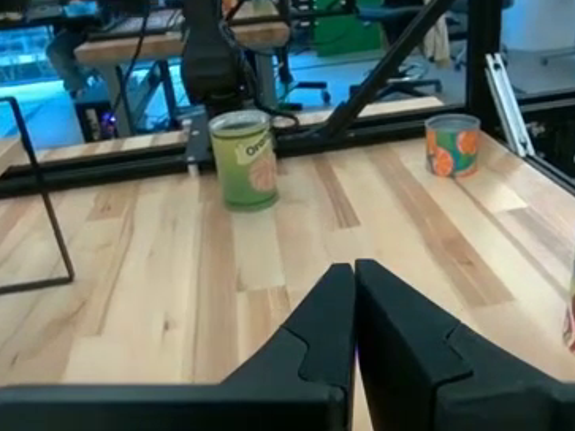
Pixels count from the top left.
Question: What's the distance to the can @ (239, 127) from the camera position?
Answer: 572 millimeters

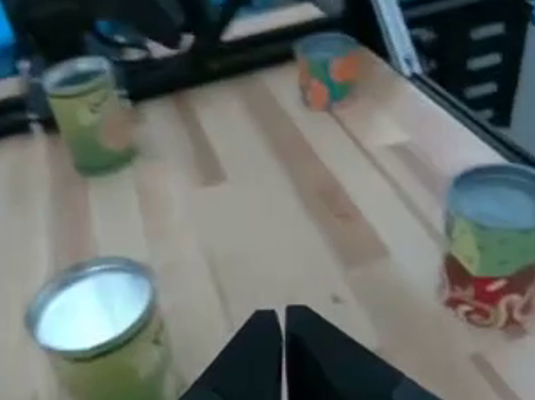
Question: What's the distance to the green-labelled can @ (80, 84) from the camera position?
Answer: 548 millimeters

